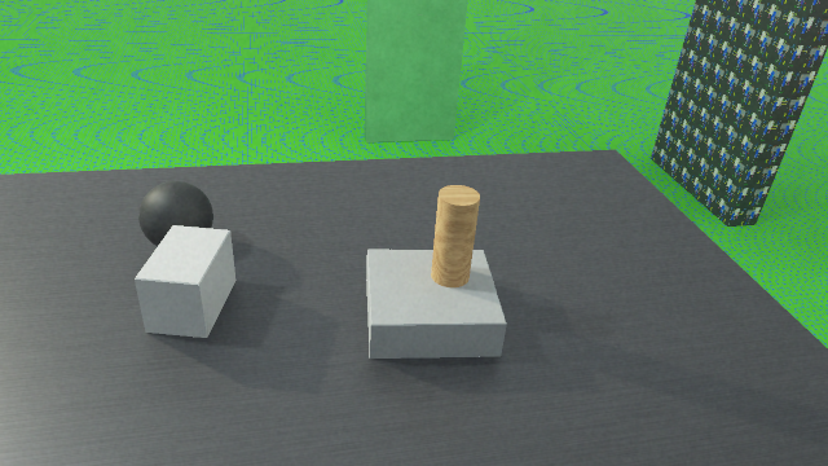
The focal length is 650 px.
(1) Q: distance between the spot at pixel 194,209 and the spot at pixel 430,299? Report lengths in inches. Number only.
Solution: 6.0
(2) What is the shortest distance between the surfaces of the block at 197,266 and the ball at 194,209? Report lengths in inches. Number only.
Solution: 0.5
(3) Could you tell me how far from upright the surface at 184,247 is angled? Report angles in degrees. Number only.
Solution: 90
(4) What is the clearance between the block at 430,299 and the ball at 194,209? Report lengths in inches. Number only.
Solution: 3.9
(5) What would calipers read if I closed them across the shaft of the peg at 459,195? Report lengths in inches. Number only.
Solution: 0.8
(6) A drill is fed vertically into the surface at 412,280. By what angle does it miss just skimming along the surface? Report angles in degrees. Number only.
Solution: 90
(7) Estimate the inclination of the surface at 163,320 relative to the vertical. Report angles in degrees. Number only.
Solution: 0
